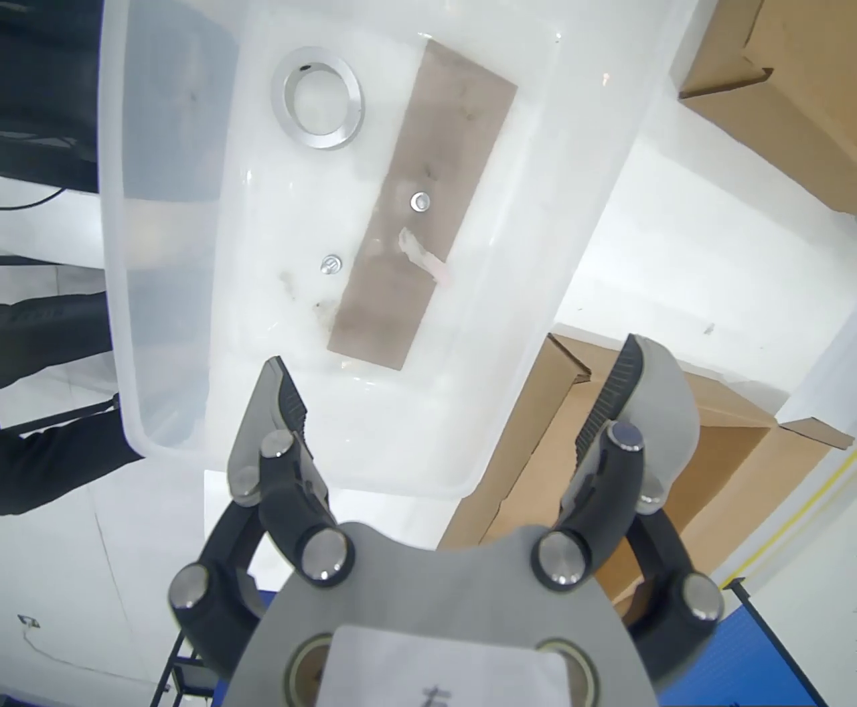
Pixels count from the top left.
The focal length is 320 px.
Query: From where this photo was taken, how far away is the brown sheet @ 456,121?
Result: about 19.6 cm
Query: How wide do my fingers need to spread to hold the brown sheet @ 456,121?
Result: about 5.9 cm
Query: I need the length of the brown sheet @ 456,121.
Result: about 21.6 cm
